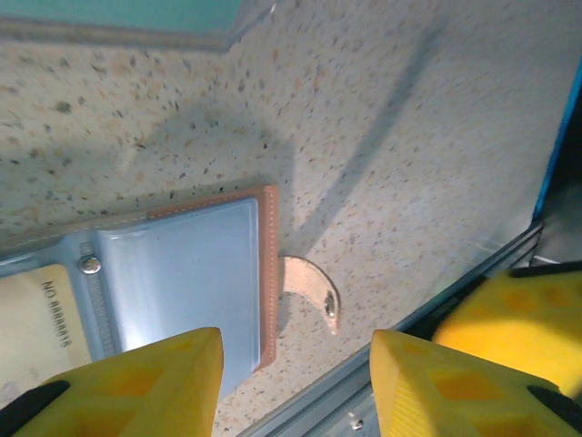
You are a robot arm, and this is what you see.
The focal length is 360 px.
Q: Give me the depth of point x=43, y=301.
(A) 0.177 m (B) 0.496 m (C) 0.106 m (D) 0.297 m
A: (C) 0.106 m
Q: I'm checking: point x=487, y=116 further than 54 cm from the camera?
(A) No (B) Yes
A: (A) No
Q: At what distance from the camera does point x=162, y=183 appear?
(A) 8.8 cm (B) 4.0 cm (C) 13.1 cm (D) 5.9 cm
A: (C) 13.1 cm
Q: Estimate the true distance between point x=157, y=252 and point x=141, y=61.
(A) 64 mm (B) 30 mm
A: (A) 64 mm
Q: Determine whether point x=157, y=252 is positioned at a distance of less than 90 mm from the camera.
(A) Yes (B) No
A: (B) No
